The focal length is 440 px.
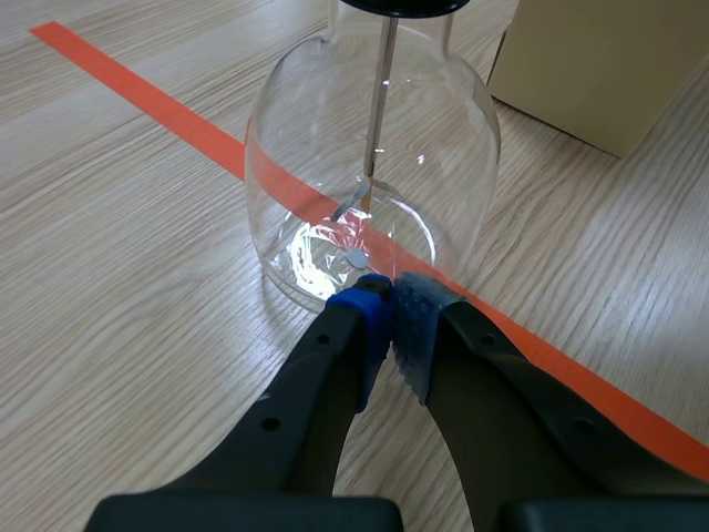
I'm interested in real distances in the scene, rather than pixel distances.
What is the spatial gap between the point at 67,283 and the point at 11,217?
54mm

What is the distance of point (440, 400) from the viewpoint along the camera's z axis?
0.107 m

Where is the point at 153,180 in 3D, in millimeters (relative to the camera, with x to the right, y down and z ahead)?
(-107, -50, 227)

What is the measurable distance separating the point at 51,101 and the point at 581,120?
318mm

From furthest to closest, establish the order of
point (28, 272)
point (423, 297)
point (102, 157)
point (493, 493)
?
1. point (102, 157)
2. point (28, 272)
3. point (423, 297)
4. point (493, 493)

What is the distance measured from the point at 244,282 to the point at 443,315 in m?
0.117

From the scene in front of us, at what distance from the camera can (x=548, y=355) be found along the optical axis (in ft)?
0.599

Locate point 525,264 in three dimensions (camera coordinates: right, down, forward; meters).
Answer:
(0.081, -0.005, 0.209)

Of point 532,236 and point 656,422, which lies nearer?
point 656,422

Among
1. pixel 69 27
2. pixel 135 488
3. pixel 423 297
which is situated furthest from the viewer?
pixel 69 27

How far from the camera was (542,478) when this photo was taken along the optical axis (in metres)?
0.069

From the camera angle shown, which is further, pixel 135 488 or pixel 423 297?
pixel 135 488

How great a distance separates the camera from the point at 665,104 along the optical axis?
229 mm

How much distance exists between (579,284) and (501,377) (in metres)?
0.148

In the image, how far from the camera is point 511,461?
7.8 centimetres

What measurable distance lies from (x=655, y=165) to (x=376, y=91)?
0.727 ft

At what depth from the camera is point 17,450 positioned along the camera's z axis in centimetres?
15.0

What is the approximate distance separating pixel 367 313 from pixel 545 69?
0.726ft

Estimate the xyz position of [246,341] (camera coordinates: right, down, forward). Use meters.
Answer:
(-0.046, 0.027, 0.178)

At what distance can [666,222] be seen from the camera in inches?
9.08

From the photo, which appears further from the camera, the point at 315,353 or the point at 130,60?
the point at 130,60

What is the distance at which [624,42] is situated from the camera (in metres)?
0.221

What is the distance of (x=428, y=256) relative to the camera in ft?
0.512
